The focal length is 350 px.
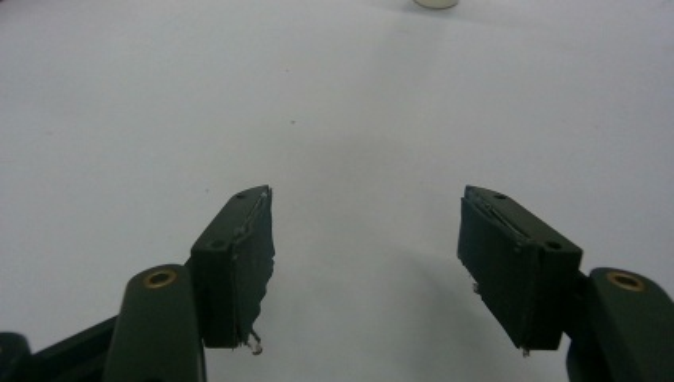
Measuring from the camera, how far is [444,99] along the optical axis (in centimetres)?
17.2

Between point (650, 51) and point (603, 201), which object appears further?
point (650, 51)

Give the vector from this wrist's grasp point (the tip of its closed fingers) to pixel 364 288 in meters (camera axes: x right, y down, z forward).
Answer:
(0.001, 0.028, 0.008)

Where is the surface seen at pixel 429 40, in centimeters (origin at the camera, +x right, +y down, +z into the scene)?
(5.4, -8.7, 20.0)

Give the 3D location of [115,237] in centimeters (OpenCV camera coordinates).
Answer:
(-8.6, 1.8, 13.4)

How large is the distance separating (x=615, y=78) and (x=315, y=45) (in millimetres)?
161

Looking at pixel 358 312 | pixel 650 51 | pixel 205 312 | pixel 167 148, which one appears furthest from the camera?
pixel 650 51

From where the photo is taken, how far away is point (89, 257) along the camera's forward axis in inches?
5.10

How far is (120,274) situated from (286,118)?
0.095 meters

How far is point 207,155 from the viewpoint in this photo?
156 millimetres

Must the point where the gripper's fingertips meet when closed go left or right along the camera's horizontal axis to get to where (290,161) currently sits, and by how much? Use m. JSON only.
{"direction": "left", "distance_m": 0.029}

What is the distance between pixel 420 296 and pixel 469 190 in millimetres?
44

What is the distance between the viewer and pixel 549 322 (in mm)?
68

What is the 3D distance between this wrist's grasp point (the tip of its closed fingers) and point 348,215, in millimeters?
25

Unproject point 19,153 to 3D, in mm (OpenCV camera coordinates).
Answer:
(-147, -17, 159)

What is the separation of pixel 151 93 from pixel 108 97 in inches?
0.88

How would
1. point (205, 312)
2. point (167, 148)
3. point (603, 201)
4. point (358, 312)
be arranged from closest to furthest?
point (205, 312)
point (358, 312)
point (603, 201)
point (167, 148)

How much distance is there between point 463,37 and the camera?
0.202 meters

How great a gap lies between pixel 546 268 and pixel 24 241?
6.91 inches

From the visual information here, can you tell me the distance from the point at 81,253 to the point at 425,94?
0.165 metres

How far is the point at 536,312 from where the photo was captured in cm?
6.7

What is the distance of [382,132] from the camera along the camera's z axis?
16.1 centimetres

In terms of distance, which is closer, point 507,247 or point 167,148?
point 507,247

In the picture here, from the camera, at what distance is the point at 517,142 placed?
0.155 metres

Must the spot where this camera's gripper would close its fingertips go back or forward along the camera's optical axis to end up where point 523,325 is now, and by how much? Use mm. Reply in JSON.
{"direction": "back", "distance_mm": 43}

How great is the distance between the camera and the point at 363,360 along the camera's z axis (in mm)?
107

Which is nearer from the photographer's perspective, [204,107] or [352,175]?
[352,175]
